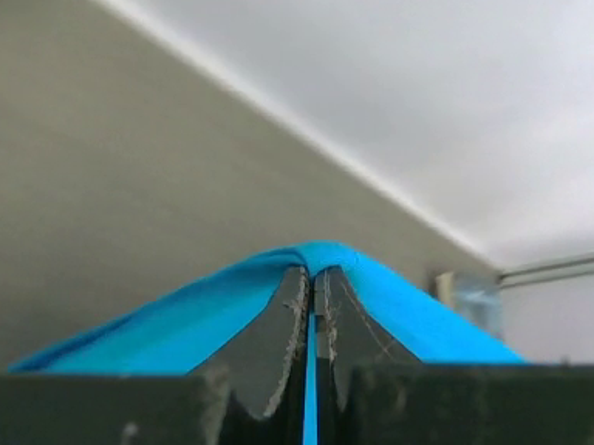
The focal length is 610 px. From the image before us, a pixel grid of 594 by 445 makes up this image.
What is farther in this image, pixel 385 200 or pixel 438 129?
pixel 385 200

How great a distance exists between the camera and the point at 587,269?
38.86 inches

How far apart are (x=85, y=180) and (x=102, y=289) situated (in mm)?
101

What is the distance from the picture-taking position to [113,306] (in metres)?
0.56

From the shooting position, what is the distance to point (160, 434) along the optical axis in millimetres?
33

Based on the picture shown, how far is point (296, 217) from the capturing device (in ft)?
2.44

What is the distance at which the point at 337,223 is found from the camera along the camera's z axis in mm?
793

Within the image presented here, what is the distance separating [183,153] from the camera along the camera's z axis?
0.65m

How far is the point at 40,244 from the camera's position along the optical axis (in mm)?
525

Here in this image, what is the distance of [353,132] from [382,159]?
74 millimetres

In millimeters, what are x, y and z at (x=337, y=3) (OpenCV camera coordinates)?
(40, -216, 587)

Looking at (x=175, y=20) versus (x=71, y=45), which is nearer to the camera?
(x=71, y=45)

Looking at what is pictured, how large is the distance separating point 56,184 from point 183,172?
5.34 inches

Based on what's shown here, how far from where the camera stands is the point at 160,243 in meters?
0.60

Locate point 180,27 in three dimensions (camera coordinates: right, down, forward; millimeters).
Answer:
(-126, -211, 652)

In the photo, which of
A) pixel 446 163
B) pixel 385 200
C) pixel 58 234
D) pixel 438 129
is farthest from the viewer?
pixel 385 200

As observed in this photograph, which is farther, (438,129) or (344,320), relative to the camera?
(438,129)

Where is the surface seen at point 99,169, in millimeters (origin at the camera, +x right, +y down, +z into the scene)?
(-184, -50, 577)

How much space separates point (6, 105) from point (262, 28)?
259 millimetres

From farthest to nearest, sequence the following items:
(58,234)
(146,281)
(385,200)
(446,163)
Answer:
(385,200) → (446,163) → (146,281) → (58,234)

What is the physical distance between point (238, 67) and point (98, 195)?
0.23m

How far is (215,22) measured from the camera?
2.095 feet

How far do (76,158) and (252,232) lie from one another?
0.688ft
